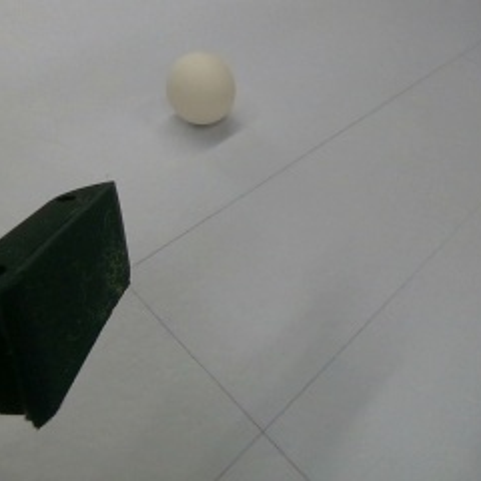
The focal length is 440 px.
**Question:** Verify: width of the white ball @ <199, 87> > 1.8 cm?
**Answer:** yes

